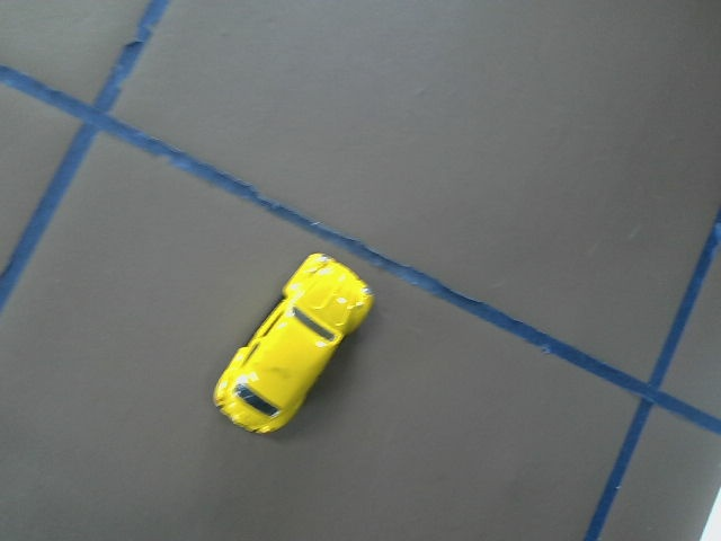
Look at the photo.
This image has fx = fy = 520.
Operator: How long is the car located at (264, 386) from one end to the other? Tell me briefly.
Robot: My estimate is 4.2 in.
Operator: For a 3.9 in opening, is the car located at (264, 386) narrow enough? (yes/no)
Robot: yes
